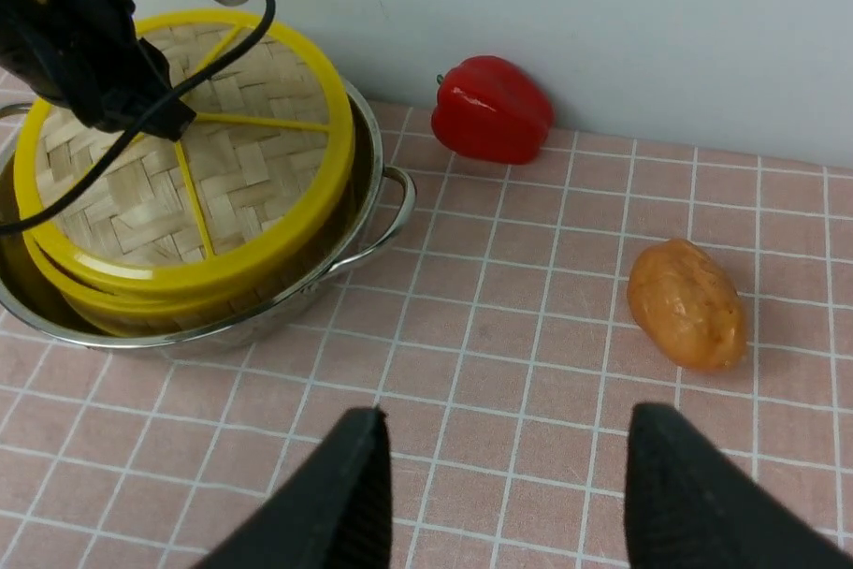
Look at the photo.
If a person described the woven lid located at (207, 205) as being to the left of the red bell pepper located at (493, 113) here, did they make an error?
no
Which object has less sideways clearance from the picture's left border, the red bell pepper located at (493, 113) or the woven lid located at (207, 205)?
the woven lid
